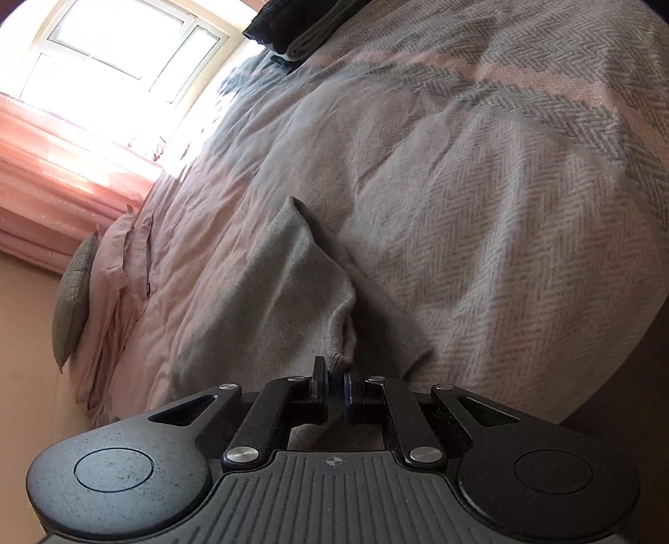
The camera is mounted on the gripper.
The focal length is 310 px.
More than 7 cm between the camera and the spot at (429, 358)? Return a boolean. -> true
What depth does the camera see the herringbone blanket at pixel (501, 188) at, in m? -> 0.164 m
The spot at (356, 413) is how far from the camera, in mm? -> 88 mm
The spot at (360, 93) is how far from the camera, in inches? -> 12.3 in
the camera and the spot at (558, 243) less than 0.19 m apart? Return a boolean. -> true
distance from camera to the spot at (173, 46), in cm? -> 159.3 cm
